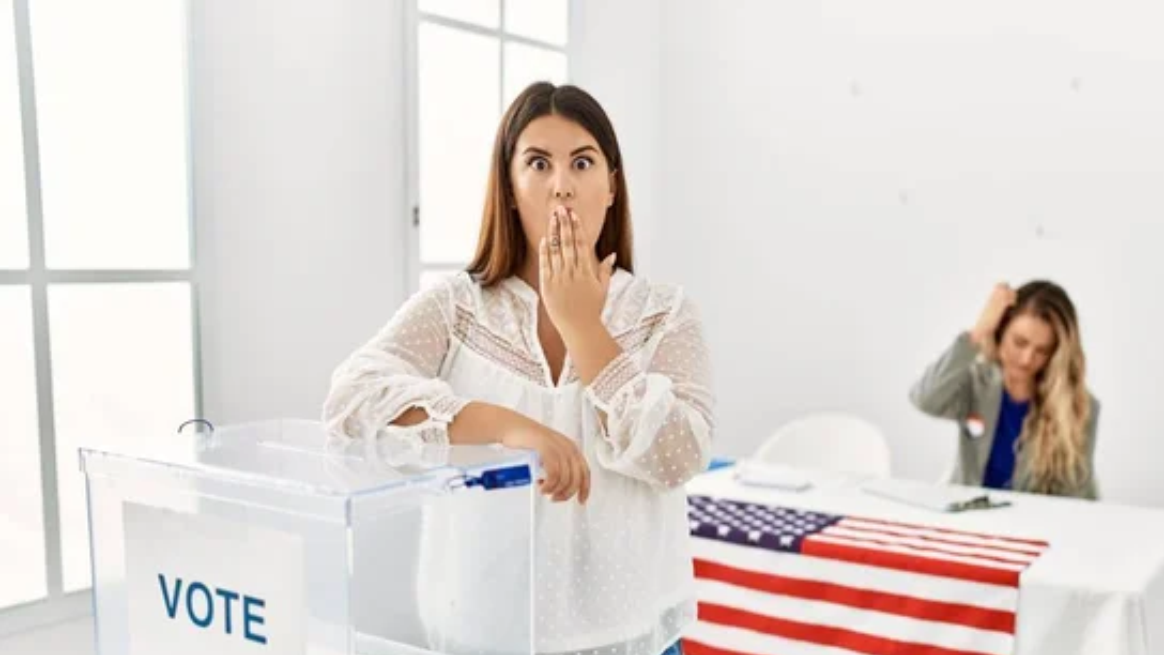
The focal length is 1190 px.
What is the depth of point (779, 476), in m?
3.154
